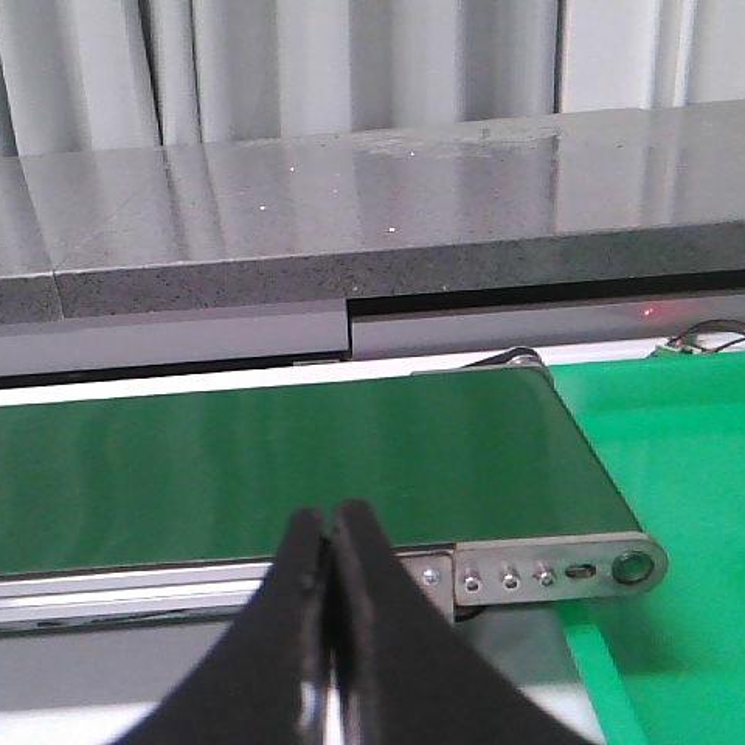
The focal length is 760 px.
Operator: If we only count the gripper's forward direction, how far is the green tray at 708,441 from the fingertips? No need to be exact. Tell me briefly.
Robot: 13in ahead.
Operator: Please say if the green tray at 708,441 is on the left or right of the tool. Tell me briefly.
Robot: Right, no doubt.
